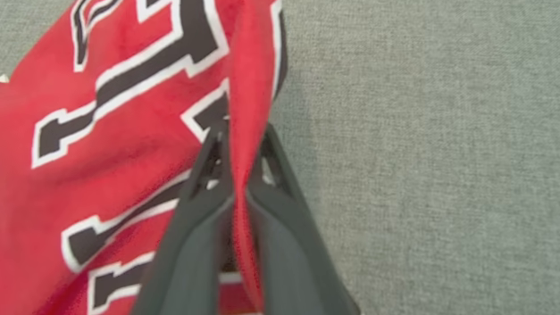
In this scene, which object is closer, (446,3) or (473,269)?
(473,269)

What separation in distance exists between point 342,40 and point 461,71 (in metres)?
0.05

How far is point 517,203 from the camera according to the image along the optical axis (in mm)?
170

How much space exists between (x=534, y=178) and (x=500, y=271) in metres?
0.04

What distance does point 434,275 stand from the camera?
0.530 feet

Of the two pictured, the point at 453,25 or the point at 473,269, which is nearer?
the point at 473,269

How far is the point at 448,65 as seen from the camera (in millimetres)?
194

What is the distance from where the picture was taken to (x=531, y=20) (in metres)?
0.20

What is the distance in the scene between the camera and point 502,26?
0.662 feet

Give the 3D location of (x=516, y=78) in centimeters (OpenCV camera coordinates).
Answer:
(9.7, -3.3, 19.0)

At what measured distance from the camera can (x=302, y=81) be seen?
194 millimetres

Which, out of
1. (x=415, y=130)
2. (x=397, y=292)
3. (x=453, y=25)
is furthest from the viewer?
(x=453, y=25)

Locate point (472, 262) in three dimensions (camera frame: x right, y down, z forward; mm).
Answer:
(64, 35, 163)

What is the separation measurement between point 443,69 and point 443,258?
0.08m

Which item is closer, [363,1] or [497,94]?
[497,94]

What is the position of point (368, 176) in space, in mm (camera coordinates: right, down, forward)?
(33, 7, 175)

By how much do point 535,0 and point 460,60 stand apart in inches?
2.04

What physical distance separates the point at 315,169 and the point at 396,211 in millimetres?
32

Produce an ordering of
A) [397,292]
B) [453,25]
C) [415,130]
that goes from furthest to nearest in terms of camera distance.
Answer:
[453,25] → [415,130] → [397,292]

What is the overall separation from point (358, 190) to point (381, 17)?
3.38 inches

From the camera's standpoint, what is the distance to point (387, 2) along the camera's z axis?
0.21 meters

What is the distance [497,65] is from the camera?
0.19m

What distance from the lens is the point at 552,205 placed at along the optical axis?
17.0 cm
